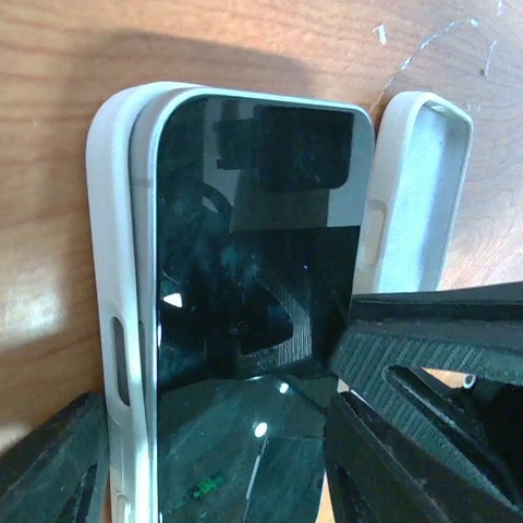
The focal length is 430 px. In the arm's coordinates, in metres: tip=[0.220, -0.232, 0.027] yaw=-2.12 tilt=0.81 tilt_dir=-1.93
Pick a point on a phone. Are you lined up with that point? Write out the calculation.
Phone: pixel (247, 251)
Spot straight below the gripper: (216, 418)
Error right in the image ≈ 0.008 m
Error up in the image ≈ 0.037 m
Image right, in the arm's axes = (cos(yaw), sin(yaw)) = (cos(-2.12), sin(-2.12)) = (-0.522, -0.853)
Image up, in the arm's axes = (-sin(yaw), cos(yaw)) = (0.853, -0.522)
Move = error right × image right + error up × image up = 0.008 × (-0.522, -0.853) + 0.037 × (0.853, -0.522) = (0.027, -0.026) m
New position = tip + move = (0.220, -0.232) + (0.027, -0.026) = (0.247, -0.258) m
Length of the move = √(0.027² + (-0.026)²) = 0.037 m
Lined up (within 0.02 m)? 0.037 ≥ 0.02, so no
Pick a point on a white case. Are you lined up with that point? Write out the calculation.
White case: pixel (108, 218)
Spot straight below the gripper: (216, 418)
Error right in the image ≈ -0.018 m
Error up in the image ≈ 0.046 m
Image right, in the arm's axes = (cos(yaw), sin(yaw)) = (cos(-2.12), sin(-2.12)) = (-0.522, -0.853)
Image up, in the arm's axes = (-sin(yaw), cos(yaw)) = (0.853, -0.522)
Move = error right × image right + error up × image up = -0.018 × (-0.522, -0.853) + 0.046 × (0.853, -0.522) = (0.049, -0.009) m
New position = tip + move = (0.220, -0.232) + (0.049, -0.009) = (0.269, -0.241) m
Length of the move = √(0.049² + (-0.009)²) = 0.050 m
Lined up (within 0.02 m)? 0.050 ≥ 0.02, so no
